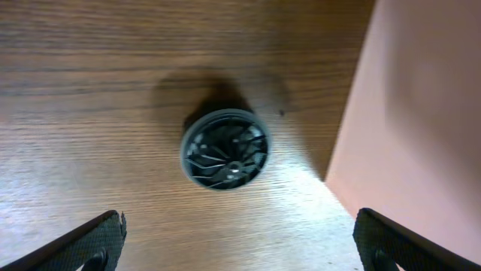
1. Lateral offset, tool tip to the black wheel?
left by 0.8 centimetres
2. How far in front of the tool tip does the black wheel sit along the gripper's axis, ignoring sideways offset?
roughly 5.0 centimetres
